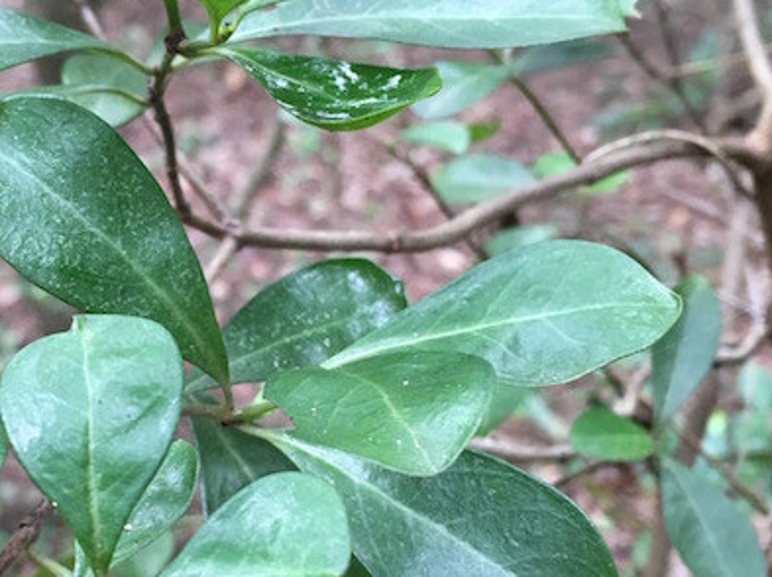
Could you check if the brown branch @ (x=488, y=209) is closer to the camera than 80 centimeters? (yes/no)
yes

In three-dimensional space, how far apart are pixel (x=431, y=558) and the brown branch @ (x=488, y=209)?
Best guess: 13.3 centimeters.

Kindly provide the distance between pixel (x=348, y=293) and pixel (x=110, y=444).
8.6 centimeters

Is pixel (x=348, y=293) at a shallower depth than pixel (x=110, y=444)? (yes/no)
no

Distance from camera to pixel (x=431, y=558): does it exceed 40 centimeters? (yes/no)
no

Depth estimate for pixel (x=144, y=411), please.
23.1 centimeters.

